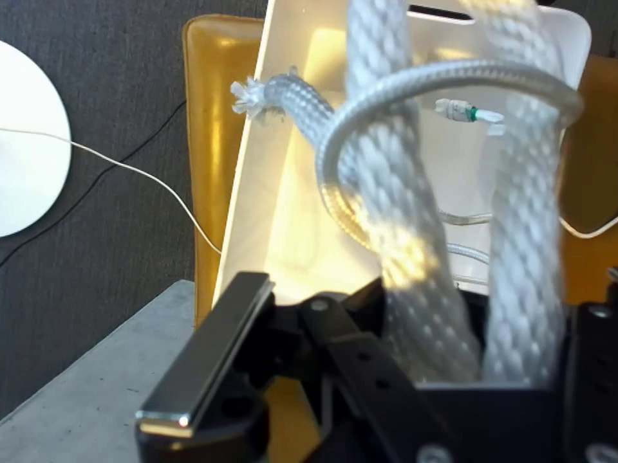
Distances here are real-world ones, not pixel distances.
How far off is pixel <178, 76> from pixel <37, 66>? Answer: Roughly 0.40 meters.
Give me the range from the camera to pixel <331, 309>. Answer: Roughly 0.12 meters.
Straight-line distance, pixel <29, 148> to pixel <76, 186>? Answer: Roughly 0.17 meters.
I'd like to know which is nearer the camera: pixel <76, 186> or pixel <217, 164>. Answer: Pixel <217, 164>.
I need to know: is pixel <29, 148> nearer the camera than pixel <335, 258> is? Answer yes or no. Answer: No.
